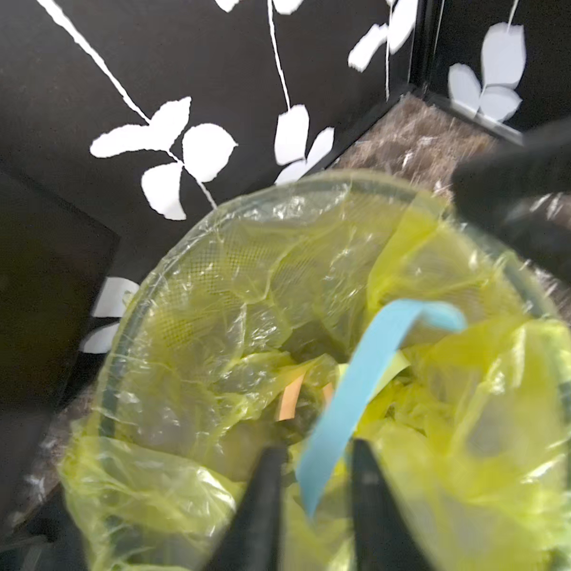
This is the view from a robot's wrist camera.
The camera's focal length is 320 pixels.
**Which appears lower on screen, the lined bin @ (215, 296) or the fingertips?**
The fingertips.

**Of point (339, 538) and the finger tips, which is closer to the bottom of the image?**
Point (339, 538).

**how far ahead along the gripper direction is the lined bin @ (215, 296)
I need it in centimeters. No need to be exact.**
Approx. 15 centimeters.

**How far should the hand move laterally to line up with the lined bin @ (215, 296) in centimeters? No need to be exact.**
Left: 7 centimeters.

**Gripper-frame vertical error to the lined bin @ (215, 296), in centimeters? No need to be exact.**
Down: 3 centimeters.

